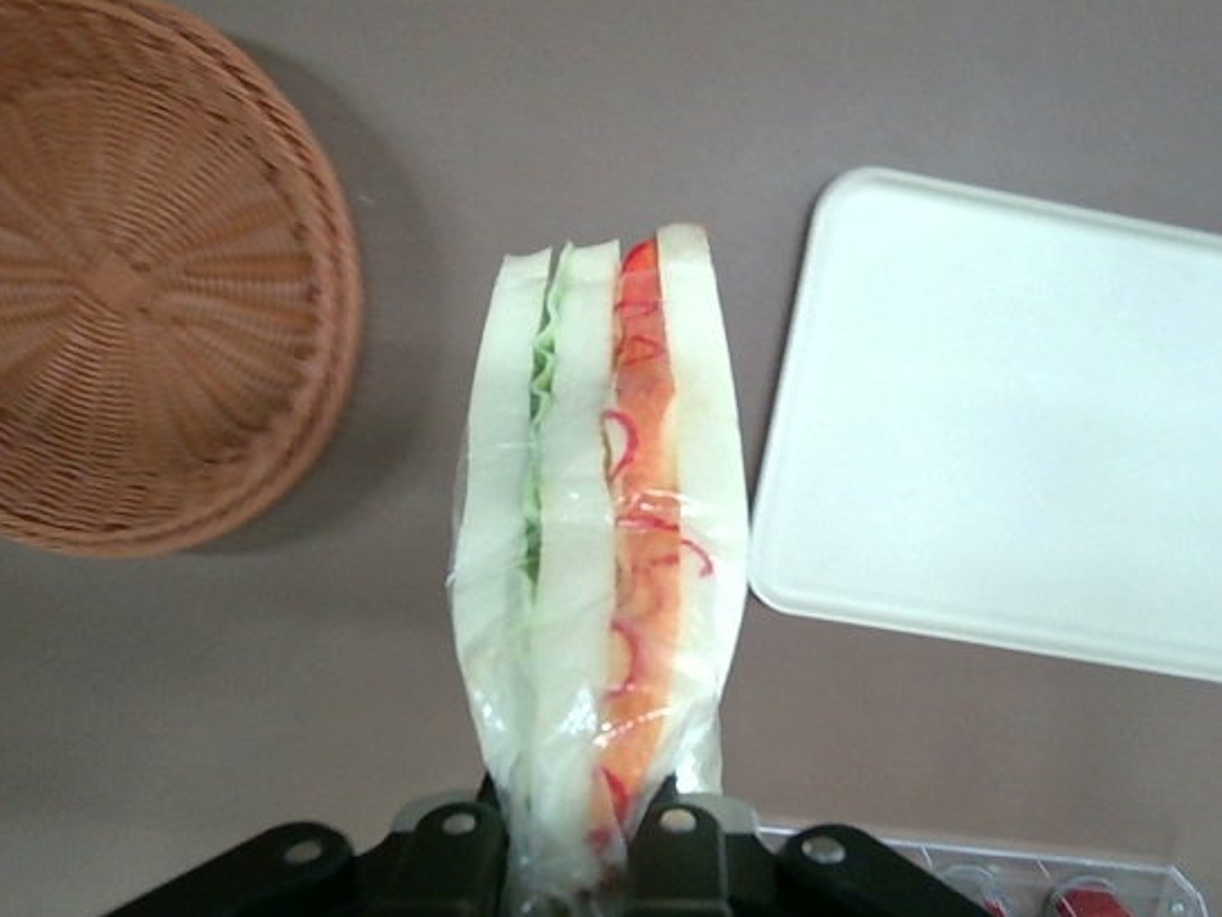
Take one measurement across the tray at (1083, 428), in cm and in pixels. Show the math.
Actual span ≈ 27.0 cm
Edge pixels: (1034, 652), (1119, 215)
Span in pixels = √((1119 − 1034)² + (652 − 215)²) = 445 px
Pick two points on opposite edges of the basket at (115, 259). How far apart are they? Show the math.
Actual span ≈ 27.9 cm
Edge pixels: (149, 1), (149, 554)
Span in pixels = 554 − 1 = 553 px
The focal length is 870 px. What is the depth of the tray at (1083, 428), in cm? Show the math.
Depth = focal length × actual span ÷ span in pixels = 870 × 27.0 ÷ 445 = 52.8 cm
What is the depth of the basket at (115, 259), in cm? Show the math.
Depth = focal length × actual span ÷ span in pixels = 870 × 27.9 ÷ 553 = 43.9 cm
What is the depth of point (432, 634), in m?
0.546
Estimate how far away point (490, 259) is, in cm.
50.0
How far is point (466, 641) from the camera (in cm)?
13.3
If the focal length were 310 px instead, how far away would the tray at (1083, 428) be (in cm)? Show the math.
Depth = focal length × actual span ÷ span in pixels = 310 × 27.0 ÷ 445 = 18.8 cm
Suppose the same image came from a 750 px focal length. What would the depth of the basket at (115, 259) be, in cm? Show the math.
Depth = focal length × actual span ÷ span in pixels = 750 × 27.9 ÷ 553 = 37.8 cm
